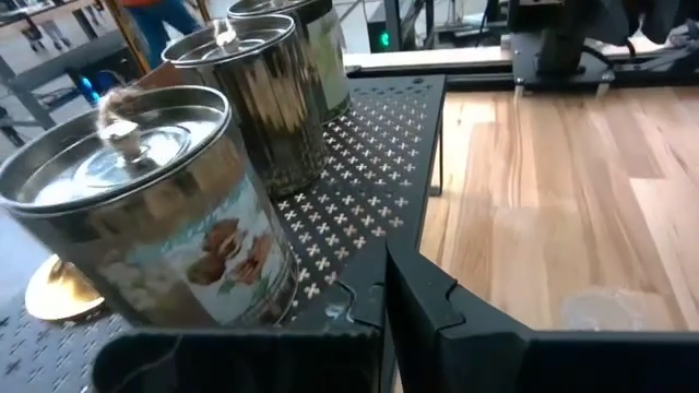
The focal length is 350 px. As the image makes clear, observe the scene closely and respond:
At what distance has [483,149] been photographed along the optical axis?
1.496 feet

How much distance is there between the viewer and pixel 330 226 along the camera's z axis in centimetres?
20.0

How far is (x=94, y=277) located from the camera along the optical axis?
4.76 inches

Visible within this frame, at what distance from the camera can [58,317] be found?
178 millimetres

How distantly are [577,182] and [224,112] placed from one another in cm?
38.7

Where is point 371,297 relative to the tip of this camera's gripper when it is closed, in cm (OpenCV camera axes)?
(-0.6, 0.0, -4.1)

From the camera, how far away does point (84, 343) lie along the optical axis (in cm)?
16.7

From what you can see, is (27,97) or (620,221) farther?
(27,97)

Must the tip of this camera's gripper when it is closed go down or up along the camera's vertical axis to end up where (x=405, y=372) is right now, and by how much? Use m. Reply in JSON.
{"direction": "down", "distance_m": 0.021}

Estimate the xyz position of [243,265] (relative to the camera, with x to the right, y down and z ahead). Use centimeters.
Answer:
(-4.3, 2.6, 13.8)

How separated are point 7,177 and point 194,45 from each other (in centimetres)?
12.7

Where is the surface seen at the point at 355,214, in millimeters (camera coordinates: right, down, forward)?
(2, 9, 205)

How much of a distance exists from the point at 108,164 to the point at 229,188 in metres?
0.041

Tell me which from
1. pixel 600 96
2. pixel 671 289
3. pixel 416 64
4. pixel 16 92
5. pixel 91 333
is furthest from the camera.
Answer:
pixel 16 92

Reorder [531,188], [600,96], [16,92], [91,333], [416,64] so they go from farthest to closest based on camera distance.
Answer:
1. [16,92]
2. [416,64]
3. [600,96]
4. [531,188]
5. [91,333]

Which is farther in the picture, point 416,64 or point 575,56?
point 416,64

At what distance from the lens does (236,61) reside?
17.1 cm

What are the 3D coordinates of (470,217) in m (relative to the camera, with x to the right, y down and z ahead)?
(0.124, 0.019, 0.372)

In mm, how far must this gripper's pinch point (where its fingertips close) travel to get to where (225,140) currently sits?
70

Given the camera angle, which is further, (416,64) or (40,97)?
(40,97)

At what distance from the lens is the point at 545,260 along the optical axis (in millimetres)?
317

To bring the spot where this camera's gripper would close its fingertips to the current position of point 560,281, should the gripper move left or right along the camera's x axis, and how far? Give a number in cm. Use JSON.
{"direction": "right", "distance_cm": 16.8}

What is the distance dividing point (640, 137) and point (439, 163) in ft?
0.787

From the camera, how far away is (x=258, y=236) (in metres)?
0.145

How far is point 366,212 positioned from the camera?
20.4cm

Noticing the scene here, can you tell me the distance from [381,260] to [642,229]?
1.153 ft

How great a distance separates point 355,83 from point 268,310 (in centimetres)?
24.6
